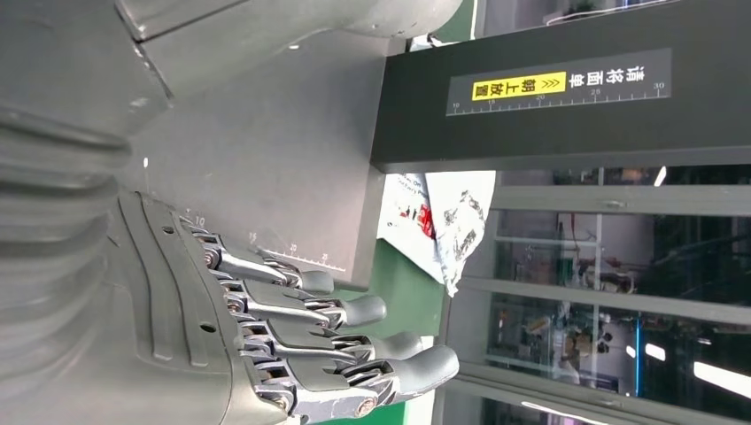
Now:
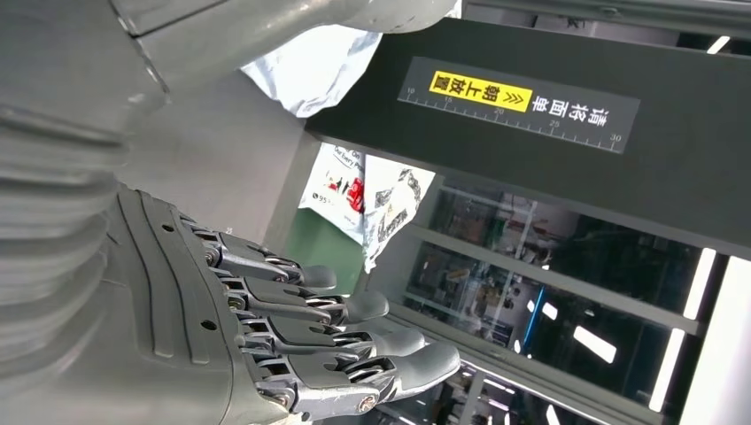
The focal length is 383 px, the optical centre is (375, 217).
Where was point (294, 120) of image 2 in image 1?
[361, 157]
